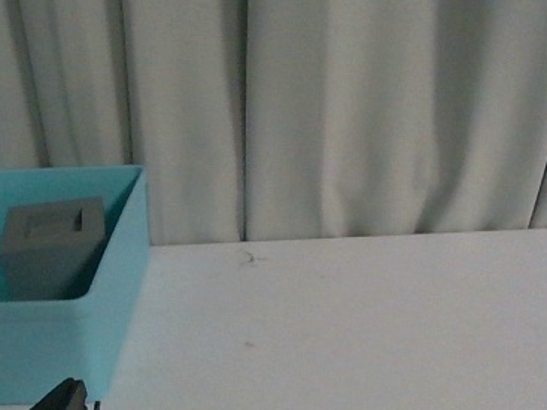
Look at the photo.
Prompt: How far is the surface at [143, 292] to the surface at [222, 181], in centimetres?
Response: roughly 14.5 cm

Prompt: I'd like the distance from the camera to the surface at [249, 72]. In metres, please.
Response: roughly 0.572 m

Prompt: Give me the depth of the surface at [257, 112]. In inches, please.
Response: roughly 23.2 in

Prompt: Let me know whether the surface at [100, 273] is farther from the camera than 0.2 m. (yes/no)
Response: yes

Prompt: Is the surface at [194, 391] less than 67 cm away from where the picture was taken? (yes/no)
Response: yes

